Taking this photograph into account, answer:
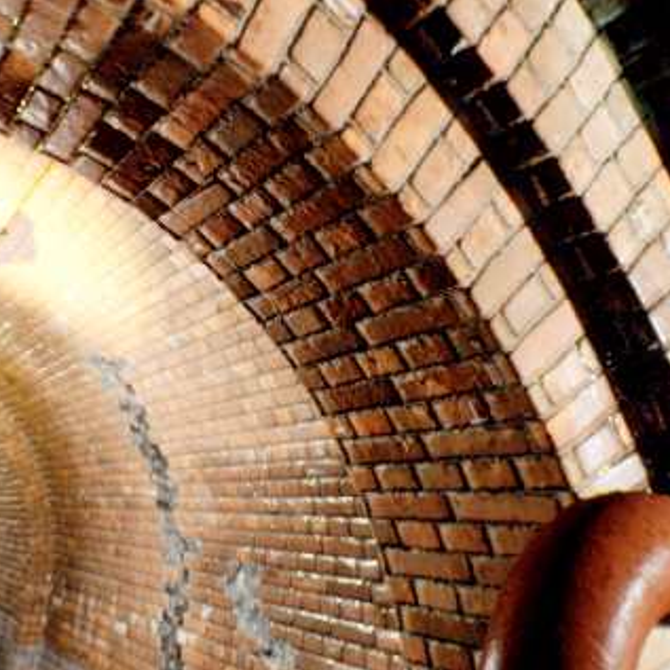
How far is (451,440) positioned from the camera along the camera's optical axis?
1677mm

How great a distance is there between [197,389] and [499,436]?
2.56 metres

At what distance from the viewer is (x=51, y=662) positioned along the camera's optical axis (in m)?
6.18

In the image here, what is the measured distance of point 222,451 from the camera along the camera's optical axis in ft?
12.9

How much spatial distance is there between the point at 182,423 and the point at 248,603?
110 centimetres

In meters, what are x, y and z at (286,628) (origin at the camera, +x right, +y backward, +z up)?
(-0.27, -3.57, -1.51)

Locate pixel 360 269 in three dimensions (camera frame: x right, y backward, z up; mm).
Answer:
(52, -1536, 151)

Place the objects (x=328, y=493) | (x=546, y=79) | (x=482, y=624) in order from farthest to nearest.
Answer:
(x=328, y=493), (x=482, y=624), (x=546, y=79)

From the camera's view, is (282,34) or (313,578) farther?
(313,578)

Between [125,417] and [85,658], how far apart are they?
2.35 m

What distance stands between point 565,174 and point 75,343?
12.7ft

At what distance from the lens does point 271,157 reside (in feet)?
4.55

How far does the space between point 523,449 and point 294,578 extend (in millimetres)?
2327

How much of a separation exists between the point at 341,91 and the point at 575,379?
2.65ft

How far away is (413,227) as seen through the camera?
54.0 inches

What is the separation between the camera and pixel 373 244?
4.79 feet

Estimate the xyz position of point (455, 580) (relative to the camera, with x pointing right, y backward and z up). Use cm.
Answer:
(30, -181, -63)

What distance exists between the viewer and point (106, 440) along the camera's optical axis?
5.19 m

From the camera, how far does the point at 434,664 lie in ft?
6.26

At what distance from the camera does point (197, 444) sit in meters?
4.12

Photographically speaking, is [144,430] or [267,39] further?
[144,430]

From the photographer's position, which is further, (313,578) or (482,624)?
(313,578)

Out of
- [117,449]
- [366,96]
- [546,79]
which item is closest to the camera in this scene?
[366,96]
